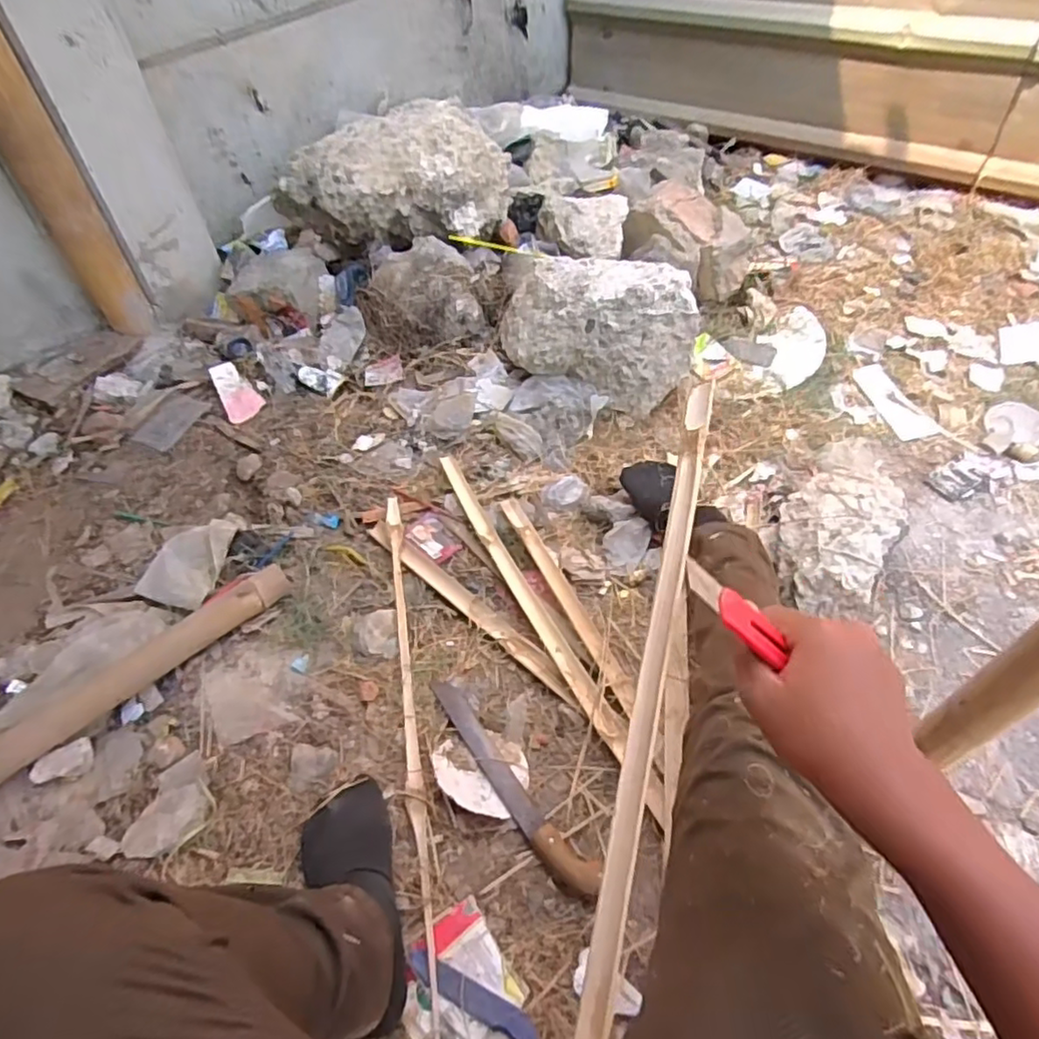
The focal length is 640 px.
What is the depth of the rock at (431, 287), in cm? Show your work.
Edges: (359, 304), (475, 276)
True size ~ 24.3 cm
Size in the image = sqrt((475 - 359)**2 + (304 - 276)**2) = 119 px
Depth = focal length * true size / size in the image = 640 * 24.3 / 119 = 130.7 cm
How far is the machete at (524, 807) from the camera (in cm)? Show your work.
Edges: (432, 687), (598, 894)
True size ~ 32.0 cm
Size in the image = sqrt((598 - 432)**2 + (894 - 687)**2) = 265 px
Depth = focal length * true size / size in the image = 640 * 32.0 / 265 = 77.3 cm
